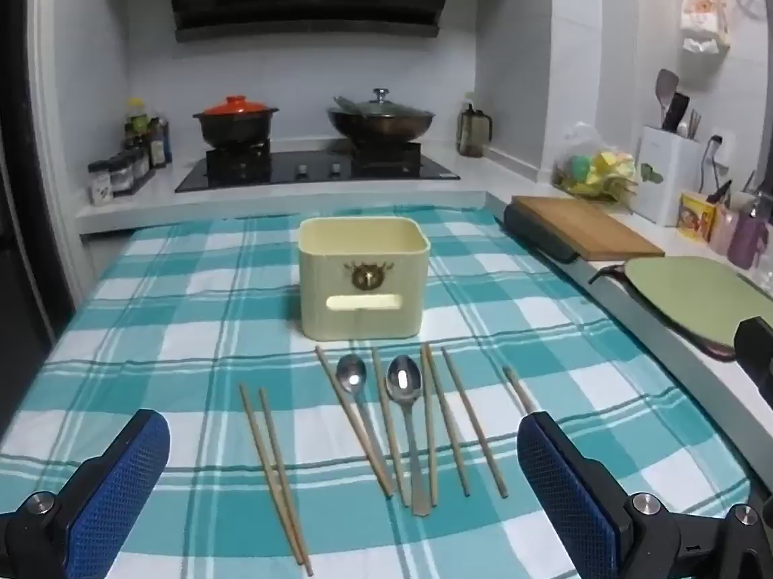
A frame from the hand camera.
Tell me if the cream utensil holder at (x=361, y=267) is wider than 30 centimetres.
(A) No
(B) Yes
=> (A)
Please compare the wooden board at (x=581, y=225) and the cream utensil holder at (x=361, y=267) and say which is nearer to the camera.
(A) the cream utensil holder
(B) the wooden board
=> (A)
